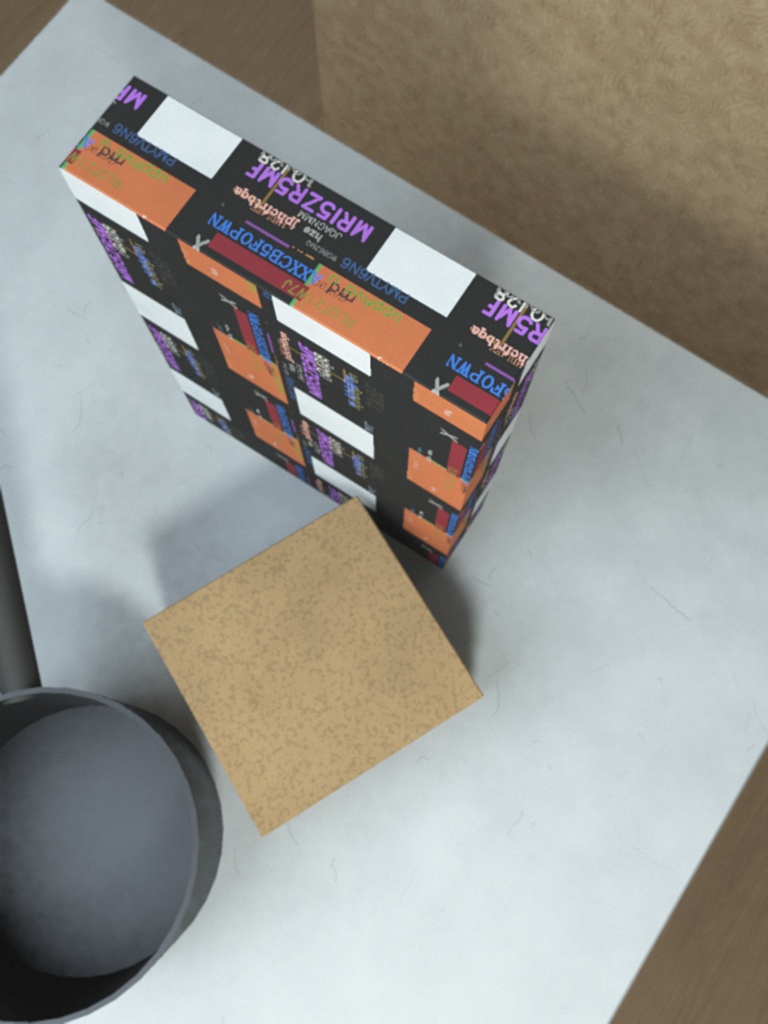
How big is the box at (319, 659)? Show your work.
Real size ≈ 14.2 cm
Opposite edges: (202, 730), (421, 598)
Size in pixels = √((421 − 202)² + (730 − 598)²) = 256 px
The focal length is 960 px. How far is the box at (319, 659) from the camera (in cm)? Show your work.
Distance from the camera = focal length × real size ÷ size in pixels = 960 × 14.2 ÷ 256 = 53.2 cm
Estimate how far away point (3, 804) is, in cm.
59.8
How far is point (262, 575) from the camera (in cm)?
55.3
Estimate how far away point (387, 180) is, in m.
0.710
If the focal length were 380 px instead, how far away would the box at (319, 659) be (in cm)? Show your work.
Distance from the camera = focal length × real size ÷ size in pixels = 380 × 14.2 ÷ 256 = 21.1 cm
